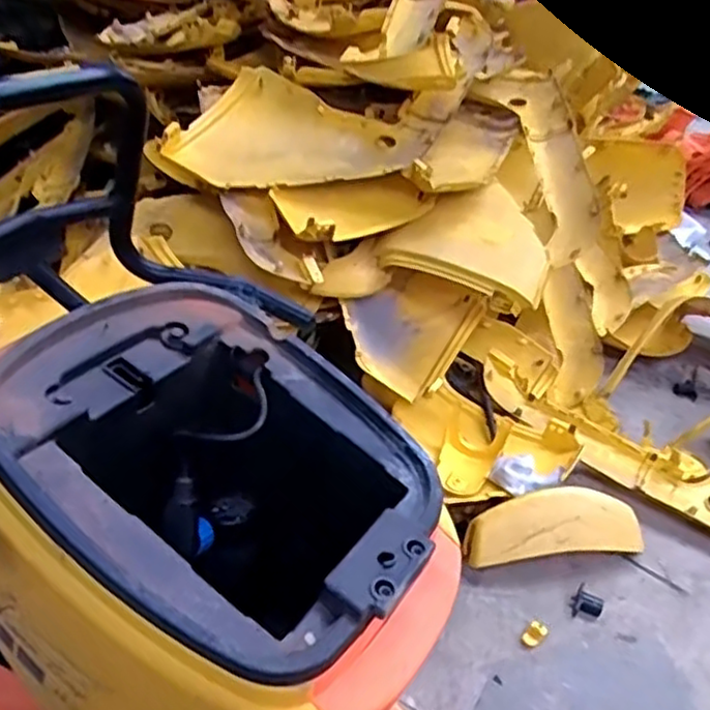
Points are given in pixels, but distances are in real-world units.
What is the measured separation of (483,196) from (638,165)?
1115mm

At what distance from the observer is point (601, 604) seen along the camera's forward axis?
109.7 cm

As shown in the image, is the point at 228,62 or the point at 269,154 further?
the point at 228,62

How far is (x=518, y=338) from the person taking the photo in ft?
5.16

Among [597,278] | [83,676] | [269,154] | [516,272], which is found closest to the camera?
[83,676]

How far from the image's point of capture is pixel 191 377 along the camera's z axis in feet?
1.90

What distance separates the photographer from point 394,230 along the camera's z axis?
1422mm

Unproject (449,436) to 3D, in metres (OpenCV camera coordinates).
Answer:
(0.170, 0.146, 1.284)

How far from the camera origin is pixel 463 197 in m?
1.42

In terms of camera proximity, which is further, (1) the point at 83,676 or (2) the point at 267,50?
(2) the point at 267,50

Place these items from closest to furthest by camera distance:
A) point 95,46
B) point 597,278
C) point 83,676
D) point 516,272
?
point 83,676
point 516,272
point 597,278
point 95,46

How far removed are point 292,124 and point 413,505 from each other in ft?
3.83

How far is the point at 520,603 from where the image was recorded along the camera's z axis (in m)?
1.10

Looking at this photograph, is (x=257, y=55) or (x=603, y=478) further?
(x=257, y=55)

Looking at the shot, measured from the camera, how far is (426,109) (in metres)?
1.55

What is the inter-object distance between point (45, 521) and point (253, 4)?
1.57 meters

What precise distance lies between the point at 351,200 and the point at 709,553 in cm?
93.0

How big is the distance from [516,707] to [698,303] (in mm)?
1238

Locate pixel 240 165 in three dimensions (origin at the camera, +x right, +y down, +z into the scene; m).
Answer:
(-0.223, -0.370, 1.390)

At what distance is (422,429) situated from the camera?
1.29 metres

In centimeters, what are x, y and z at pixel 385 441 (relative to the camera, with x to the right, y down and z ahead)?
(2.4, 6.8, 56.2)

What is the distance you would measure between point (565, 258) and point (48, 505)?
3.826 ft

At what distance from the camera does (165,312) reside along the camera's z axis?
1.923 feet
